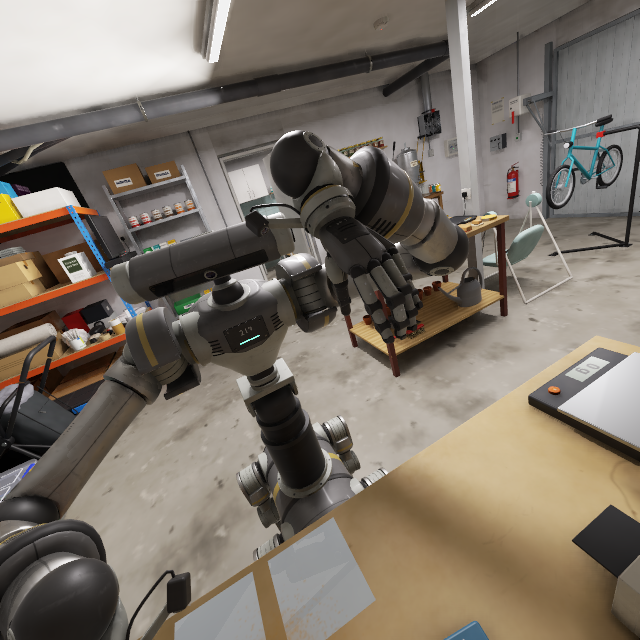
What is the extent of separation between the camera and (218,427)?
7.683ft

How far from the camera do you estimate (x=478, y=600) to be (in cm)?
43.1

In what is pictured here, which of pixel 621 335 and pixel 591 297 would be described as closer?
pixel 621 335

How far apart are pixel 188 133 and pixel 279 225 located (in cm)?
390.1

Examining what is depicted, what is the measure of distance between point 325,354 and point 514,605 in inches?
96.75

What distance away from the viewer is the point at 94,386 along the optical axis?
2.832m

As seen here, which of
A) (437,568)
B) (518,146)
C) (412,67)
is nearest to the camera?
(437,568)

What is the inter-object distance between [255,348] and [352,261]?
456 millimetres

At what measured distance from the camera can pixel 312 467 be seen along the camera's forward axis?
3.153 feet

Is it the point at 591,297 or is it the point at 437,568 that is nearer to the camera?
the point at 437,568

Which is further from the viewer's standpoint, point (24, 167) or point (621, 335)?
point (24, 167)

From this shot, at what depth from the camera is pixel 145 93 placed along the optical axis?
219.0 cm

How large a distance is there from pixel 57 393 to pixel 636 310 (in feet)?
16.358

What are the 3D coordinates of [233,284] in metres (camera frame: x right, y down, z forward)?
(-0.190, -0.078, 0.666)

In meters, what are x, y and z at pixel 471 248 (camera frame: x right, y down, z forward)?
(1.329, -0.627, 2.658)

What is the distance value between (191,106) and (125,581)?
303.4 cm

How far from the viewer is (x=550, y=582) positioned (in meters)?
0.426

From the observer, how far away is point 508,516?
0.512 meters

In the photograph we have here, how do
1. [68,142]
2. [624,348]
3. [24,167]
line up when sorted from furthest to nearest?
[24,167] > [68,142] > [624,348]

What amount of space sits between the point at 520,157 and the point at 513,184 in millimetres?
379

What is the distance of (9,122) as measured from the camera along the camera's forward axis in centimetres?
199.1

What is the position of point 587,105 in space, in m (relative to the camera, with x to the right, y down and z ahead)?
(3.231, -2.591, 3.658)

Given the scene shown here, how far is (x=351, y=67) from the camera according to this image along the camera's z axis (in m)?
2.685
